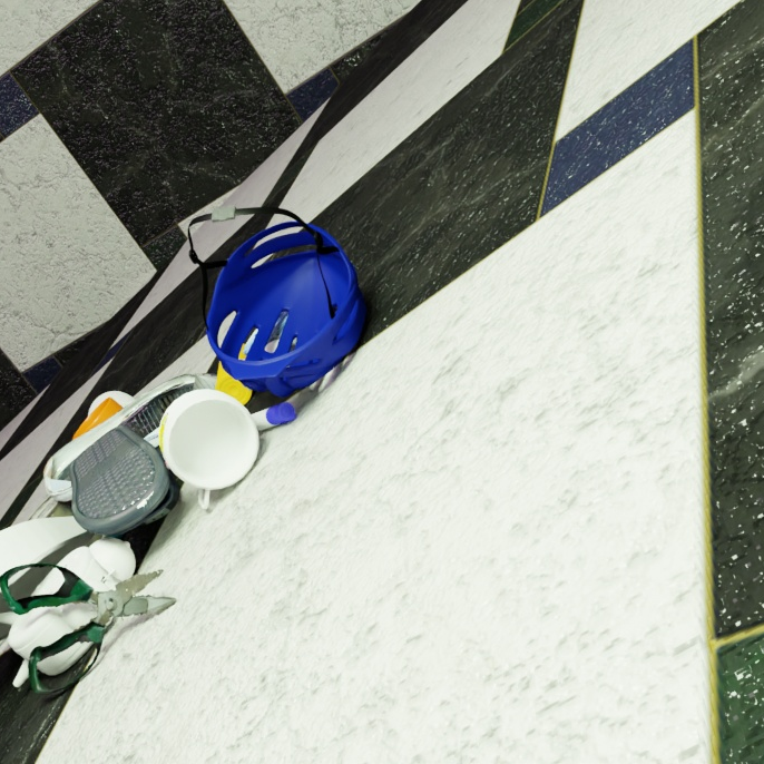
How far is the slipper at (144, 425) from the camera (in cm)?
128.0
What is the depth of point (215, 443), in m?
0.969
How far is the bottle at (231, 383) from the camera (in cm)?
124.1
